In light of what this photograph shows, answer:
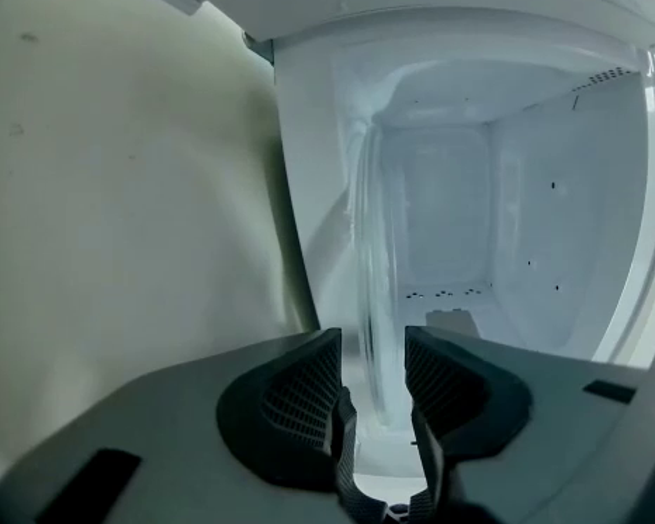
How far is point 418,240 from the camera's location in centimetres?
34.4

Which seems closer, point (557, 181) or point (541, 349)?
point (557, 181)

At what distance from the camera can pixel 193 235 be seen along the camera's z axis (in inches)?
3.01

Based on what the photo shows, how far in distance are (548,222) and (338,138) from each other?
0.252m

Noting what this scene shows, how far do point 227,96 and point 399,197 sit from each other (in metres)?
0.298

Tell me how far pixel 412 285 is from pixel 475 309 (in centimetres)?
11.9

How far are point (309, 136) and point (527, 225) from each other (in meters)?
0.289

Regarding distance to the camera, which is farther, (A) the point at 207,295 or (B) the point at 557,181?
(B) the point at 557,181

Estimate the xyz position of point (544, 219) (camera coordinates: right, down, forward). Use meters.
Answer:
(0.246, -0.040, 0.162)

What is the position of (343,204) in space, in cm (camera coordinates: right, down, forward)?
(0.7, -2.8, 9.9)

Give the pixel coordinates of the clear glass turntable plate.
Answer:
(367,239)

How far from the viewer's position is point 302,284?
0.151m

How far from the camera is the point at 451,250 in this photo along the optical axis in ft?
1.080

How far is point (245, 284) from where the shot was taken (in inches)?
4.14

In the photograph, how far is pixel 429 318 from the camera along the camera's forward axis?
302 millimetres

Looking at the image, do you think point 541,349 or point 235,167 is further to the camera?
point 541,349

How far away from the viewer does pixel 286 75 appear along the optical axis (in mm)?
75

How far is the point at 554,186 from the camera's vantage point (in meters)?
0.136
